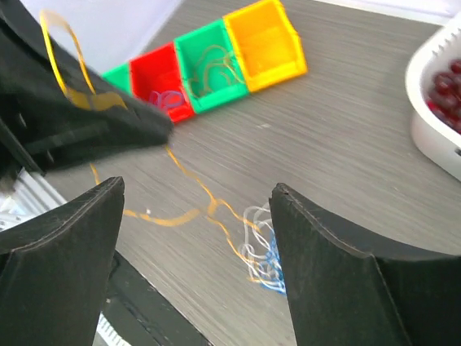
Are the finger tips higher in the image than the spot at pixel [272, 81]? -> No.
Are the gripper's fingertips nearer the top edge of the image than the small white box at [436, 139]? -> No.
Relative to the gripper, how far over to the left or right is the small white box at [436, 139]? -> Right by 12.7 inches.
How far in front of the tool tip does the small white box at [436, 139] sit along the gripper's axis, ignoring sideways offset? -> Around 8.1 inches.
